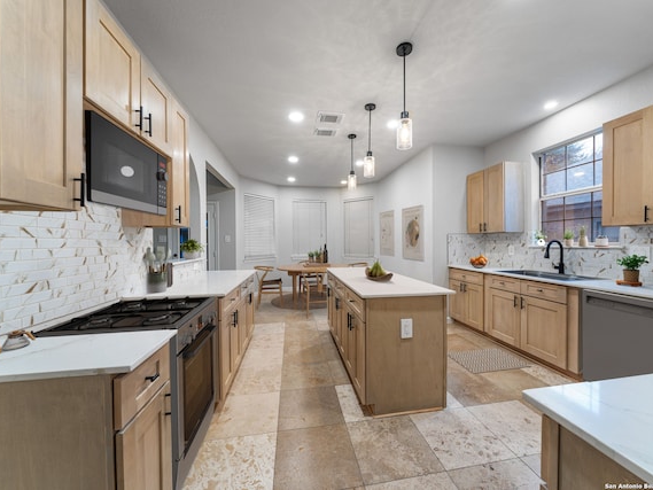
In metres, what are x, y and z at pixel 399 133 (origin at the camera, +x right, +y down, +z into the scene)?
(0.54, -0.82, 2.02)

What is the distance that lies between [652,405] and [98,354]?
5.39ft

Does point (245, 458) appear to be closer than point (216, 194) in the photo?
Yes

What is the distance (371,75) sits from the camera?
2.41 metres

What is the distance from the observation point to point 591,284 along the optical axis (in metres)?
2.37

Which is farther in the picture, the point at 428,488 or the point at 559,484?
the point at 428,488

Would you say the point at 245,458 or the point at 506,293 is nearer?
the point at 245,458

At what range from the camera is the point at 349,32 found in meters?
1.93

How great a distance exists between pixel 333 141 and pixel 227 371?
3220 mm

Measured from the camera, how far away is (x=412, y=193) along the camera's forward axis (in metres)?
4.83

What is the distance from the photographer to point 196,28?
193 centimetres

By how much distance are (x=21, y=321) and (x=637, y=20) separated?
3.94m

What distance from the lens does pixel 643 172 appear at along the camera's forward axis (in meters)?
2.14

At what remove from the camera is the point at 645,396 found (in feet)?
2.12

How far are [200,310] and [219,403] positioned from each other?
0.84 metres

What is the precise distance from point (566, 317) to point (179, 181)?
3596 millimetres

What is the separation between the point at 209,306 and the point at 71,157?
44.7 inches

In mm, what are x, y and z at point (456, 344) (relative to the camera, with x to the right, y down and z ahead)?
(1575, 1203, 3313)

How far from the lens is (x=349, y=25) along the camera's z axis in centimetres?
187

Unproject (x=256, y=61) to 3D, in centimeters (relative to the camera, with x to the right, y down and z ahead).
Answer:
(-56, -148, 227)

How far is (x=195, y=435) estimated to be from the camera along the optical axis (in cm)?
164

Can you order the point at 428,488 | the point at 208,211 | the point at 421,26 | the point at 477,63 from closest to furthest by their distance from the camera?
the point at 428,488 → the point at 421,26 → the point at 477,63 → the point at 208,211

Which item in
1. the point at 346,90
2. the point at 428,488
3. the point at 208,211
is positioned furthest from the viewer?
the point at 208,211
